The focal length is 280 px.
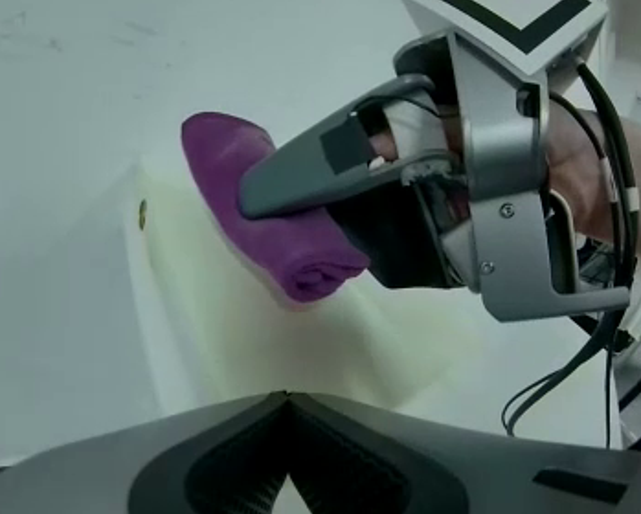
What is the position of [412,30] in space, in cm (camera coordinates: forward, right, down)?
(38.2, 16.0, -37.3)

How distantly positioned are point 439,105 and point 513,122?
0.04 meters

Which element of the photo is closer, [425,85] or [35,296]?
[425,85]

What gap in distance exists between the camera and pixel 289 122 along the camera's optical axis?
0.36 m

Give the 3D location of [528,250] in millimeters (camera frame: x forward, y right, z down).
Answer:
(95, 79, -3)

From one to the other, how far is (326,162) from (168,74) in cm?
26.1

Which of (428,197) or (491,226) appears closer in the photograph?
(491,226)

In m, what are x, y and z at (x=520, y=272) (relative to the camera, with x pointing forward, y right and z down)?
(0.097, 0.077, 0.005)

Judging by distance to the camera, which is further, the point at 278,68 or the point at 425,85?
the point at 278,68

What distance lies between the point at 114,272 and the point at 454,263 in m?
0.38

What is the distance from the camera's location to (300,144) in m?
0.12

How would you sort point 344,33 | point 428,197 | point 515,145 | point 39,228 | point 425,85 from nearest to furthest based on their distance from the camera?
point 515,145
point 425,85
point 428,197
point 39,228
point 344,33

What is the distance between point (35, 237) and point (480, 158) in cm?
41.5

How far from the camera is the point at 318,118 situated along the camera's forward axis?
38.9 cm

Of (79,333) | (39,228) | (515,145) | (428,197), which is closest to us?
(515,145)

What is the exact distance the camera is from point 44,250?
244 millimetres

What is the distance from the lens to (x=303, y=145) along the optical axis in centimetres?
12.1

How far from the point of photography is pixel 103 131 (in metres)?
0.23

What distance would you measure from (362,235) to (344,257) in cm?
2.2

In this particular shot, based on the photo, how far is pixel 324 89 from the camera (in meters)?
0.37

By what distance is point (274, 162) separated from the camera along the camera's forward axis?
0.424ft

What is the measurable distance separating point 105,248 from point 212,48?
27.5 cm

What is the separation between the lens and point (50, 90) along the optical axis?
0.18m
